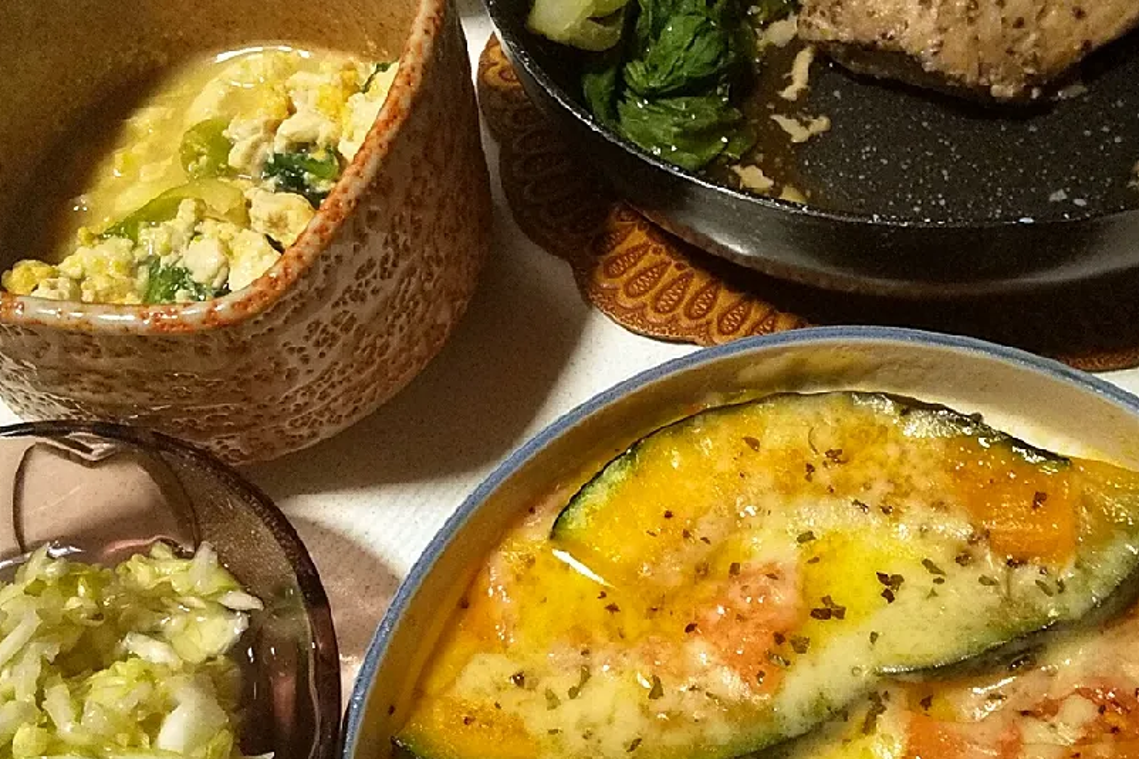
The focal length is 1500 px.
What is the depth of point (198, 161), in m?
0.316
